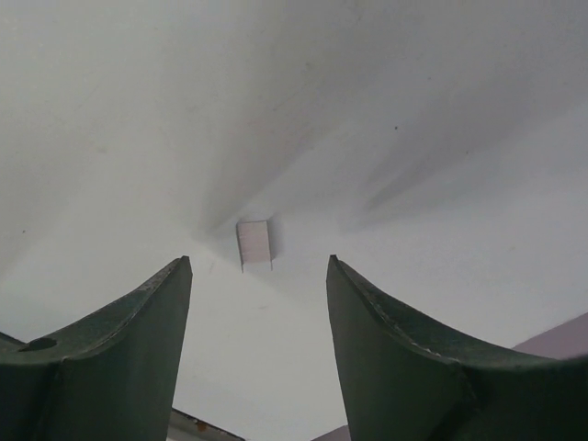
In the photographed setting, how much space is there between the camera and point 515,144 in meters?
0.151

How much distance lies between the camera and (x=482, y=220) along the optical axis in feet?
0.565

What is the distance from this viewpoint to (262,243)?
16.5 centimetres

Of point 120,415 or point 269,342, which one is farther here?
point 269,342

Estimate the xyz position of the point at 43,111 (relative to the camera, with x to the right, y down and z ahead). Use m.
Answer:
(-0.080, -0.035, 0.120)

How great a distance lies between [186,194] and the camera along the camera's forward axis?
0.146m

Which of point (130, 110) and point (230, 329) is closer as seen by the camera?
point (130, 110)

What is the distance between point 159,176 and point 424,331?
0.102m

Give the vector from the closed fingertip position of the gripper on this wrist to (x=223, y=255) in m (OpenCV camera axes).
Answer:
(-0.016, -0.002, 0.017)

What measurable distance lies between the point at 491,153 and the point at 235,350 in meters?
0.150

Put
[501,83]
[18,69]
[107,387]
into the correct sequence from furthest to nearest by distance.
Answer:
1. [501,83]
2. [18,69]
3. [107,387]

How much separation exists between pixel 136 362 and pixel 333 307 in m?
0.070

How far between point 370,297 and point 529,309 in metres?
0.153

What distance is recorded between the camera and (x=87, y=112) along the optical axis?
122 millimetres

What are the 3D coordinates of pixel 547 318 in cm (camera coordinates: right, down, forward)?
(13.4, 5.2, 22.0)

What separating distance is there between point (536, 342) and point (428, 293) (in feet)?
0.287

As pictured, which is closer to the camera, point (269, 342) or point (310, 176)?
point (310, 176)

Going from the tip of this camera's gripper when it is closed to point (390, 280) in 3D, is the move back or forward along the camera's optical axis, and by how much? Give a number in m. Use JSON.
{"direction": "forward", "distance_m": 0.039}

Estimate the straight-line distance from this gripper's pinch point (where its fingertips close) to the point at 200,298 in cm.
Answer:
4.7

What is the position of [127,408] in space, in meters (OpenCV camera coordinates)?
(-0.033, 0.037, 0.075)

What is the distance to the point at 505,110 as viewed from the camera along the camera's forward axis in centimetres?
14.2

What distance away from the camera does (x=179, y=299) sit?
12.5 cm

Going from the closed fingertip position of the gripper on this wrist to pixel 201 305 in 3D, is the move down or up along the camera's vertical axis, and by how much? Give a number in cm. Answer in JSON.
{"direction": "down", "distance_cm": 2.3}

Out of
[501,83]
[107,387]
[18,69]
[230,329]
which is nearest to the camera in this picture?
[107,387]

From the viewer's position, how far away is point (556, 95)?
141 millimetres

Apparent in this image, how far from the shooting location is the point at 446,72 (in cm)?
13.1

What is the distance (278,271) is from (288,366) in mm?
74
